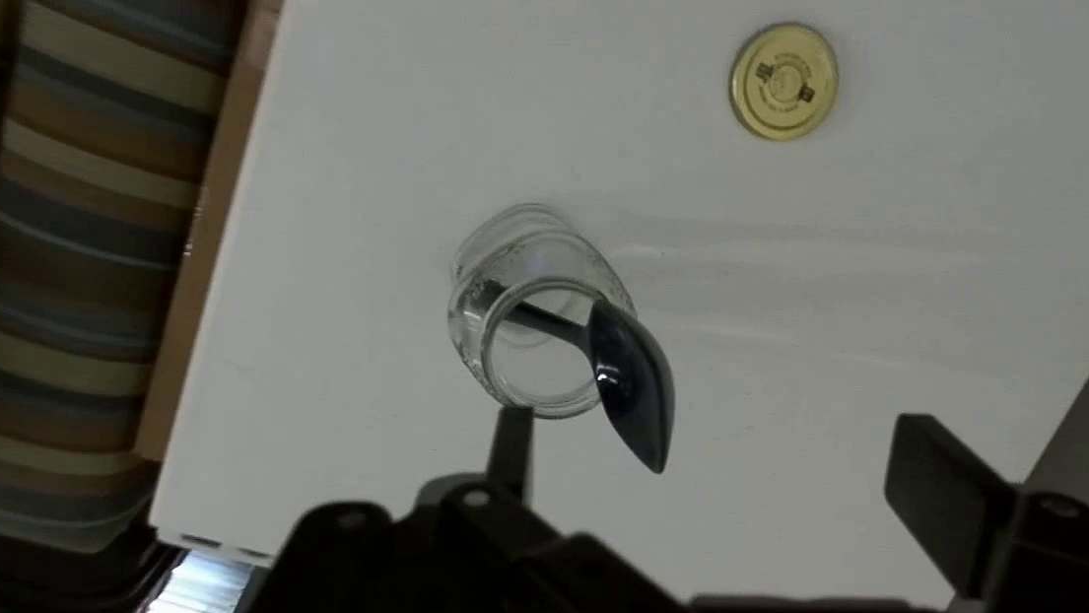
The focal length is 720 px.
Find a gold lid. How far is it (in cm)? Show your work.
Pixel: (785, 80)
Endpoints: (730, 82), (838, 82)
Apparent size = 838 - 730 = 108 px
Physical size ≈ 6.8 cm
Depth = focal length × physical size / apparent size = 720 × 6.8 / 108 = 45.3 cm
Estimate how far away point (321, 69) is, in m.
0.41
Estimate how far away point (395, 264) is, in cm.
45.3
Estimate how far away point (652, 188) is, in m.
0.46
